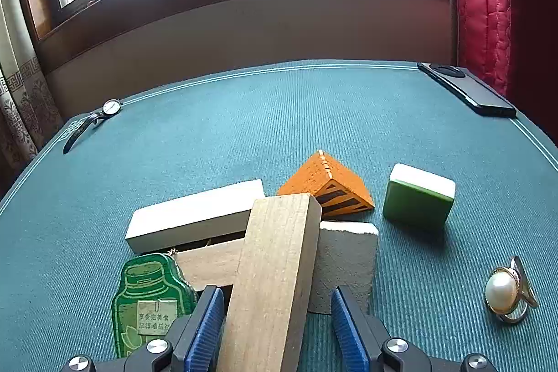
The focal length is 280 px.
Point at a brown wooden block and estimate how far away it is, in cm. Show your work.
Pixel: (271, 290)
Endpoints: (232, 290), (308, 304)
Apparent span = sqrt((308 - 232)**2 + (304 - 290)**2) = 77 px
Actual span ~ 3.2 cm
Distance = focal length * actual span / apparent span = 280 * 3.2 / 77 = 11.6 cm
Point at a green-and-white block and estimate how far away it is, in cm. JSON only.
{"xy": [420, 199], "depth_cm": 14.3}
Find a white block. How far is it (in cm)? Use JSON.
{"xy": [218, 212], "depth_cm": 16.2}
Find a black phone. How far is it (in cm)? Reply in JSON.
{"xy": [458, 80], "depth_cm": 30.1}
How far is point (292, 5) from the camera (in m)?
0.451
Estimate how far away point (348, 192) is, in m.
0.158
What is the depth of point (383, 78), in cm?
32.5
